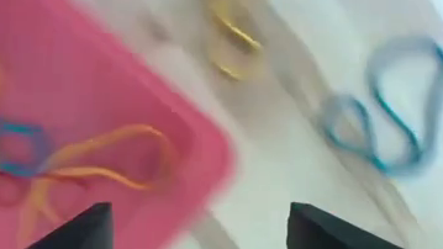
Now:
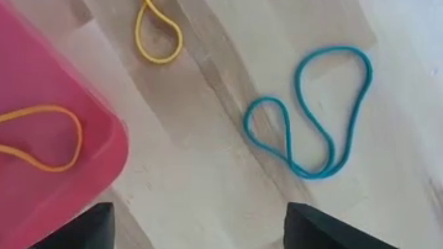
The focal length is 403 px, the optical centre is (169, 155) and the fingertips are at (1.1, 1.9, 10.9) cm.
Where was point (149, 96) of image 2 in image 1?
[233, 110]
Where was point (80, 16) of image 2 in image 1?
[160, 39]
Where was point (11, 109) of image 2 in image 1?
[101, 132]
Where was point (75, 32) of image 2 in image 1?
[156, 53]
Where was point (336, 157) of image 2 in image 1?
[420, 150]
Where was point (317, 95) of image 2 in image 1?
[394, 90]
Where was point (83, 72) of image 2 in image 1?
[166, 91]
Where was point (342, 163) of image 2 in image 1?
[427, 155]
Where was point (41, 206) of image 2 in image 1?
[133, 223]
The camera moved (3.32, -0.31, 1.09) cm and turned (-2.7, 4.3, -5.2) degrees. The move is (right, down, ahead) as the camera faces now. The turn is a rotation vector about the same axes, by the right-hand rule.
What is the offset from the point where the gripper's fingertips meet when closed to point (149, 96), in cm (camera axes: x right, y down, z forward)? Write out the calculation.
In image 1: (233, 110)
Lens distortion: small
Without the rotation = (233, 110) rotated by (2.7, -4.3, 5.2) degrees = (207, 96)
Shift in x = 207 - 149 = 58 px
Pixels from centre = 207 - 169 = 38 px
Depth = (focal length * move right - pixels from centre * move ahead) / shift = (403 * 3.32 - 38 * 1.09) / 58 = (1337.96 - 41.42) / 58 = 1296.54 / 58 = 22.4 cm
Right of the camera = (x - centre x) * depth / focal length = (149 - 169) * 22.4 / 403 = -1.1 cm
Down from the camera = (y - centre y) * depth / focal length = (96 - 155) * 22.4 / 403 = -3.3 cm
Offset = (right, down, depth) - fingertips = (-1.1, -3.3, 22.4) - (1.1, 1.9, 10.9) = (-2.2, -5.2, 11.5) cm
Is that point where the fingertips would close? no
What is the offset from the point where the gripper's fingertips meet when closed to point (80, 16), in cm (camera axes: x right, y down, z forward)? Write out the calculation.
In image 1: (160, 39)
Lens distortion: small
Without the rotation = (160, 39) rotated by (2.7, -4.3, 5.2) degrees = (141, 16)
Shift in x = 141 - 80 = 61 px
Pixels from centre = 141 - 169 = -28 px
Depth = (focal length * move right - pixels from centre * move ahead) / shift = (403 * 3.32 - (-28) * 1.09) / 61 = (1337.96 - (-30.52)) / 61 = 1368.48 / 61 = 22.4 cm
Right of the camera = (x - centre x) * depth / focal length = (80 - 169) * 22.4 / 403 = -4.9 cm
Down from the camera = (y - centre y) * depth / focal length = (16 - 155) * 22.4 / 403 = -7.7 cm
Offset = (right, down, depth) - fingertips = (-4.9, -7.7, 22.4) - (1.1, 1.9, 10.9) = (-6.0, -9.6, 11.5) cm
Is that point where the fingertips would close? no
